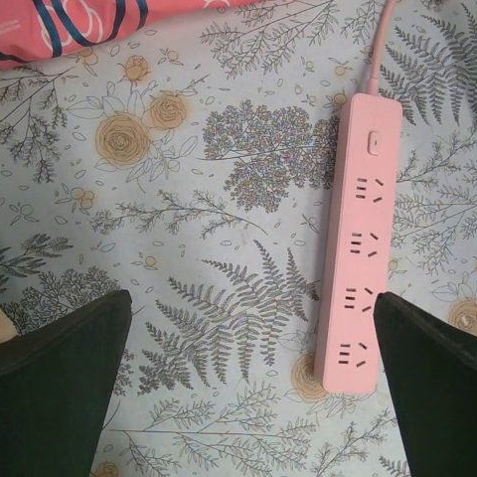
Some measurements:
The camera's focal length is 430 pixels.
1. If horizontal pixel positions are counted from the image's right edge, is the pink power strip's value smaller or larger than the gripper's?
smaller
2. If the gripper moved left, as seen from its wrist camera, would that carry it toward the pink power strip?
no
